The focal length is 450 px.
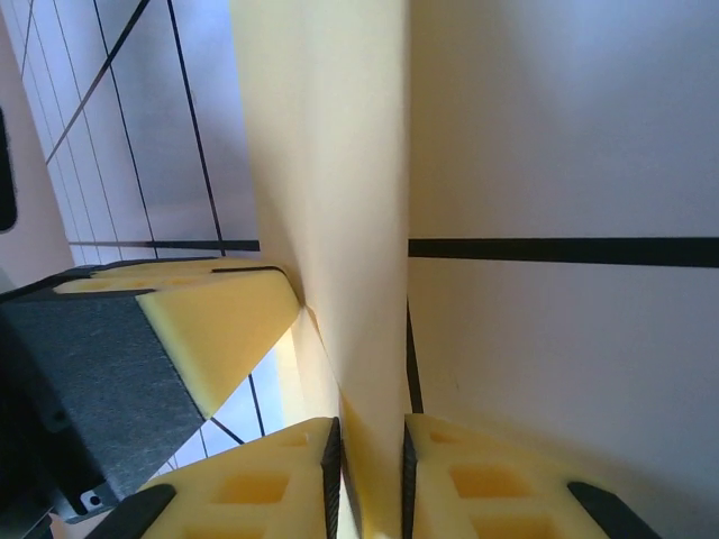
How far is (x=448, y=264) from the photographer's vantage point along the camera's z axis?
89 mm

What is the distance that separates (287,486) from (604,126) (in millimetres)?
68

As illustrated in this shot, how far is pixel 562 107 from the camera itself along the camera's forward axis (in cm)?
6.5

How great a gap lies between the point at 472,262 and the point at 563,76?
0.113 ft

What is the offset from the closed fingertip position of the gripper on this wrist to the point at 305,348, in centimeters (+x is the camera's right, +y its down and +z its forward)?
(-1.8, -1.2, 4.2)

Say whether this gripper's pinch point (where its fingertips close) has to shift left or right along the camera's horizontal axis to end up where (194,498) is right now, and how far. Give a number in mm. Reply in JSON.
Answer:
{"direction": "left", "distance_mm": 25}

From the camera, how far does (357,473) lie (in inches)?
3.55

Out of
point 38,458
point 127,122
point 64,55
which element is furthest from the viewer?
point 64,55

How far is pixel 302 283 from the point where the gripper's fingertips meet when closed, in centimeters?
4.7

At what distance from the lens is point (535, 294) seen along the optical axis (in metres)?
0.08

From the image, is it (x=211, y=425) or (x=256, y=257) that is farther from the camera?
(x=211, y=425)

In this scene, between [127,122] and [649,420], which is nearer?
[649,420]

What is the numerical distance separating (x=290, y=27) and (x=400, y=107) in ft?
0.15

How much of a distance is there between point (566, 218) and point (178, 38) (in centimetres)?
15.6

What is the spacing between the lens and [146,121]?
8.34 inches

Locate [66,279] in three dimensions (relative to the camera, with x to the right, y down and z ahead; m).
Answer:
(-0.093, 0.002, 0.140)

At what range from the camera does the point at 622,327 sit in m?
0.07

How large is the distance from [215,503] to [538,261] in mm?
62

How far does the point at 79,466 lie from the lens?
11.7cm

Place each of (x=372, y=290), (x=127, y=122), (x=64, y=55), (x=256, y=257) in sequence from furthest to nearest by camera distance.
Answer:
1. (x=64, y=55)
2. (x=127, y=122)
3. (x=256, y=257)
4. (x=372, y=290)

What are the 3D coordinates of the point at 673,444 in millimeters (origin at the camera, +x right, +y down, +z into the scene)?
(46, 25, 65)

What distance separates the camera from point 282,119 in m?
0.11

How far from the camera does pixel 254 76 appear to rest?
123 millimetres

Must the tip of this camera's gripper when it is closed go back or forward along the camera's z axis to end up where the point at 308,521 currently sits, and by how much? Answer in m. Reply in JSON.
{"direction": "back", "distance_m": 0.036}

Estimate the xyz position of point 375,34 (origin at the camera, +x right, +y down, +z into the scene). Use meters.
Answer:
(0.003, -0.040, 0.074)
